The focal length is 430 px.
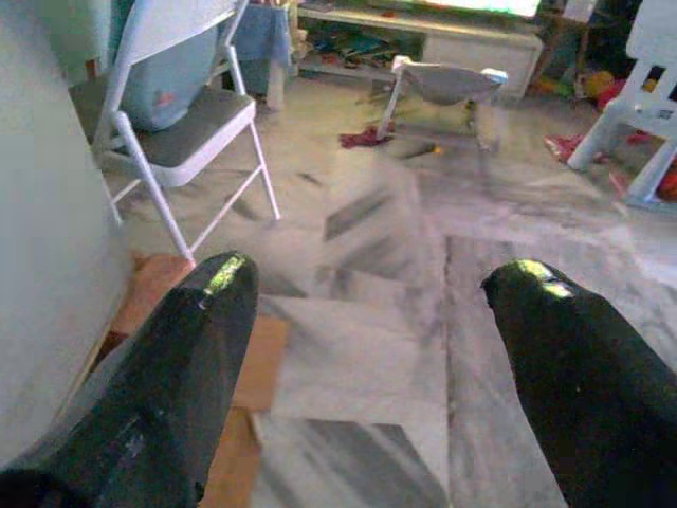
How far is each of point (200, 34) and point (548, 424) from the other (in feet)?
3.09

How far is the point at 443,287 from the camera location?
1186 millimetres

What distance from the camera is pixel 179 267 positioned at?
893mm

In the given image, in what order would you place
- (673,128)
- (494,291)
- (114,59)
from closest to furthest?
(494,291) < (114,59) < (673,128)

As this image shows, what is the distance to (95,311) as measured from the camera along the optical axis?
2.301 feet

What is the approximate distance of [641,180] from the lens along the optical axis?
5.276ft

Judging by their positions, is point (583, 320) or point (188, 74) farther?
point (188, 74)

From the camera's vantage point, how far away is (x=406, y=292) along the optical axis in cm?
116.1

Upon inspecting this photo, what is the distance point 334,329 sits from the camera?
1052mm

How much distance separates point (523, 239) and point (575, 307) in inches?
55.95

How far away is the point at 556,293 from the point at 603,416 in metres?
0.02

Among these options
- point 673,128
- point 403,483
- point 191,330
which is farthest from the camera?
point 673,128

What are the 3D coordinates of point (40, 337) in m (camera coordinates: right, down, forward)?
(-0.392, 0.112, 0.565)

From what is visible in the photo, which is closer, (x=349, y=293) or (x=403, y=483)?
(x=403, y=483)

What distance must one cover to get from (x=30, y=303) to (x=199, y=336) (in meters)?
0.60

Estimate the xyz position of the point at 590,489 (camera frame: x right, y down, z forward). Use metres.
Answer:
(0.040, 0.038, 0.068)

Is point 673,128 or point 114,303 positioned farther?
point 673,128

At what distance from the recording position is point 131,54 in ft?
2.08

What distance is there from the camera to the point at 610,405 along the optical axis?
63 millimetres

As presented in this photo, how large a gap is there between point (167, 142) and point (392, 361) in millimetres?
681

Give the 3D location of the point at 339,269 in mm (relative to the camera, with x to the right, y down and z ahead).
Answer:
(4, 49, 1204)

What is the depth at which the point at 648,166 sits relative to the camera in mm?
1576

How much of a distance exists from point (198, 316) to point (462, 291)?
3.857 ft
